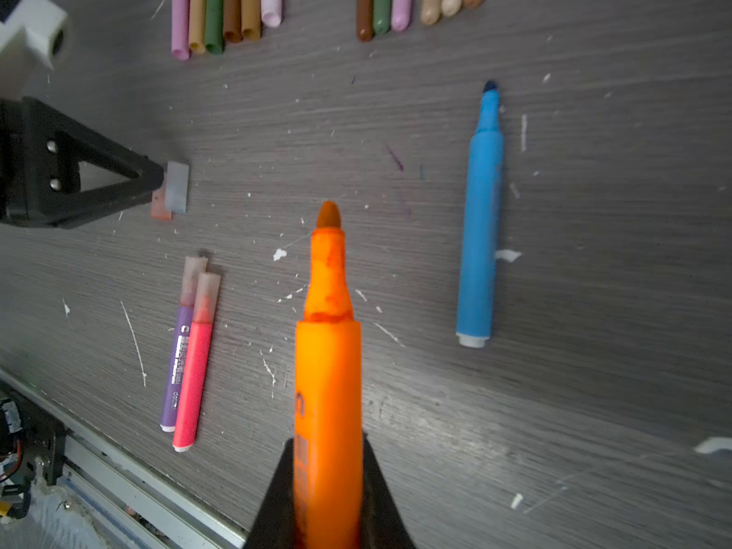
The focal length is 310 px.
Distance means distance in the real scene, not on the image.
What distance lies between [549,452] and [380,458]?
86 mm

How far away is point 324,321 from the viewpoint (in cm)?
6.2

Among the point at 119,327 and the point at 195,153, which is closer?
the point at 195,153

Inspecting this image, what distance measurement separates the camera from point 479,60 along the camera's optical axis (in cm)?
17.0

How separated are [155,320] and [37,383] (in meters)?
0.23

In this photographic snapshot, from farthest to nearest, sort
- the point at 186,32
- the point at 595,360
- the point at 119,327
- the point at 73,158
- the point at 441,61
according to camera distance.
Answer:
the point at 119,327 > the point at 186,32 > the point at 73,158 > the point at 441,61 > the point at 595,360

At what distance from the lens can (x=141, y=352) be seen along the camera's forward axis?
9.99 inches

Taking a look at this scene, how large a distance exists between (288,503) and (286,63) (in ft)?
0.77

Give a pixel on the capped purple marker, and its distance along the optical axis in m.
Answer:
(178,366), 0.220 m

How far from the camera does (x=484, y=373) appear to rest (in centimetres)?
16.8

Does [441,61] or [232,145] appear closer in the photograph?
[441,61]

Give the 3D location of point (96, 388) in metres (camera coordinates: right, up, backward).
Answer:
(-0.270, -0.107, -0.275)

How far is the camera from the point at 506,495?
0.537 ft

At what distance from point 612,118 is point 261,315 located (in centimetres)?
21.5

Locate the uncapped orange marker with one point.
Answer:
(328,362)

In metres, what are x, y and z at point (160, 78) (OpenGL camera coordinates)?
(-0.179, 0.160, -0.248)

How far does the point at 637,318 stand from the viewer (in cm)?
15.0

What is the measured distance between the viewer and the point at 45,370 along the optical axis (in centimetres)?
30.8

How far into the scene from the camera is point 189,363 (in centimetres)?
21.6
